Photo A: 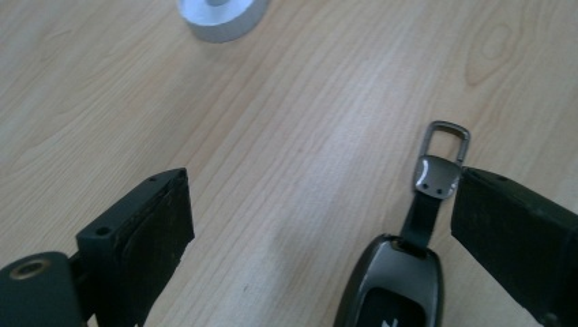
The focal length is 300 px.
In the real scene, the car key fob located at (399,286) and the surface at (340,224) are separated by 4.1 centimetres, point to point.
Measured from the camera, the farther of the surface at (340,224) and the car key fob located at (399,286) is the surface at (340,224).
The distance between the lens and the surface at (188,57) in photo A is 20.4 centimetres.
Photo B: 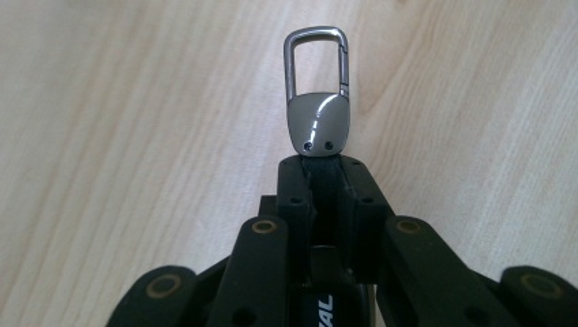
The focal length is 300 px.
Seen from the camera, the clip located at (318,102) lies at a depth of 9.7 centimetres.
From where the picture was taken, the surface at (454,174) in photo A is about 14.4 centimetres away.
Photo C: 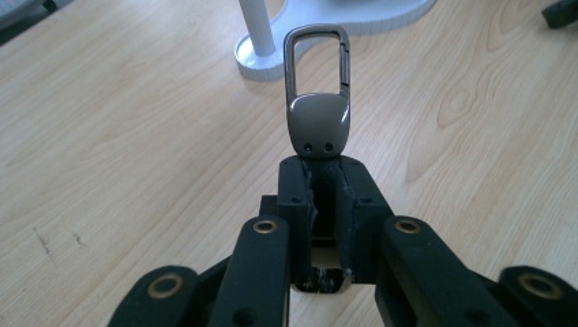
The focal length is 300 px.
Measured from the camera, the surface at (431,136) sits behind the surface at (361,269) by 14.4 centimetres.
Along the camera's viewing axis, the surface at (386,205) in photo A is 15.2 centimetres out.
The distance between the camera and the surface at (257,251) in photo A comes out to 15.7 centimetres.
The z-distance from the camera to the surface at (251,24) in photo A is 19.8 centimetres.
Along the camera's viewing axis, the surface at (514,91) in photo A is 15.8 centimetres out.
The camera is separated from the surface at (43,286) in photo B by 14.6 centimetres.
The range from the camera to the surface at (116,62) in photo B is 14.6 centimetres.
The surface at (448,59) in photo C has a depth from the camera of 26.1 centimetres.
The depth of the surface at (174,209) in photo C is 22.5 centimetres.
